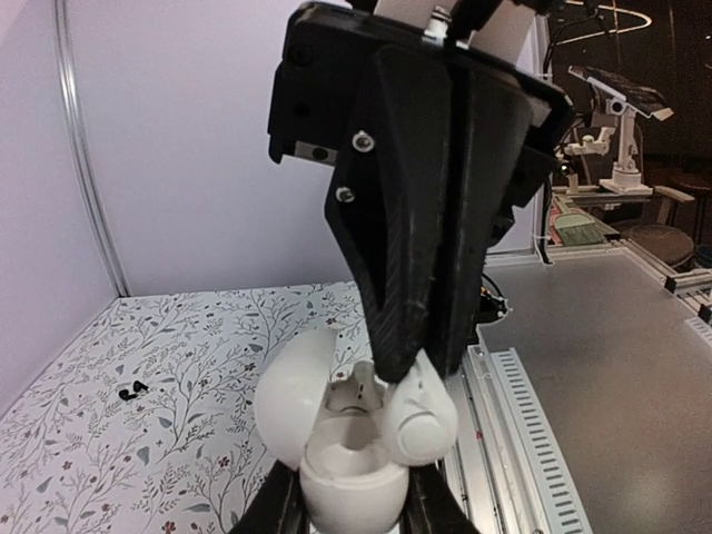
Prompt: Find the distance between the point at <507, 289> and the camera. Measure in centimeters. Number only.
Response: 65.3

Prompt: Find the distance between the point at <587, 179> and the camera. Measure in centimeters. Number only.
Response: 114.2

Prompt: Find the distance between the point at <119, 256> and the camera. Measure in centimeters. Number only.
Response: 84.5

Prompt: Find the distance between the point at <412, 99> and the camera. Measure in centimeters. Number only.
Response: 8.4

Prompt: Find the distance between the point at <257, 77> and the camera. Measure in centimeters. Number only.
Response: 66.8

